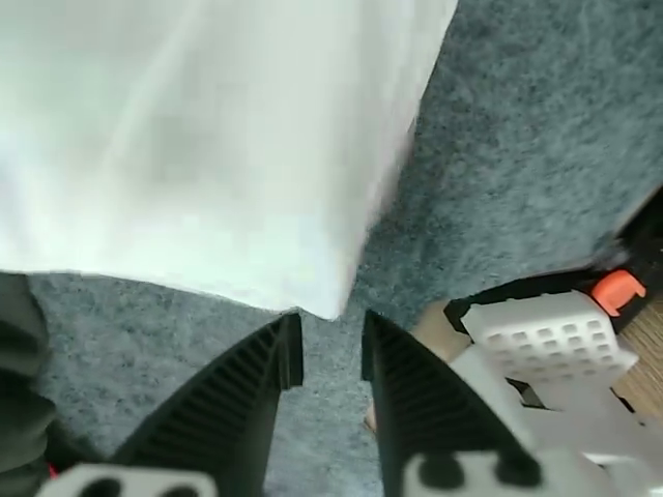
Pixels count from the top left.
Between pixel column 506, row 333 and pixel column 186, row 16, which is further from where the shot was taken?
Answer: Pixel column 506, row 333
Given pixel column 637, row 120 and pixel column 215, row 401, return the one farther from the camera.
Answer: Pixel column 637, row 120
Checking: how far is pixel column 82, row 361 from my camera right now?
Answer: Around 18 centimeters
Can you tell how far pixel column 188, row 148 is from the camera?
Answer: Around 14 centimeters
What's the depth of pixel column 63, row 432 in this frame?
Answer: Around 20 centimeters
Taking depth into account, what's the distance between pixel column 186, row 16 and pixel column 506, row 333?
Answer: Around 16 centimeters
